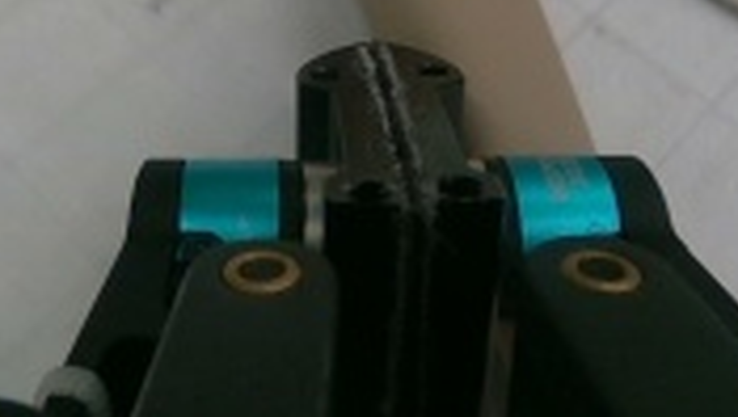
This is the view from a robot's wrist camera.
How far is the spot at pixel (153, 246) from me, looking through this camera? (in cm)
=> 7 cm
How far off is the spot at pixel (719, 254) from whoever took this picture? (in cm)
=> 12 cm
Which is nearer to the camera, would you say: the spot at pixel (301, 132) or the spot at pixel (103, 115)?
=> The spot at pixel (301, 132)
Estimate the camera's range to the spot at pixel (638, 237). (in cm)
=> 7 cm
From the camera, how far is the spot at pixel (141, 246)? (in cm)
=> 7 cm
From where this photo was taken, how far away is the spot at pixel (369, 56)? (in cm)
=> 9 cm
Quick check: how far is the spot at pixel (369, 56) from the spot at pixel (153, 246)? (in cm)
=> 3 cm
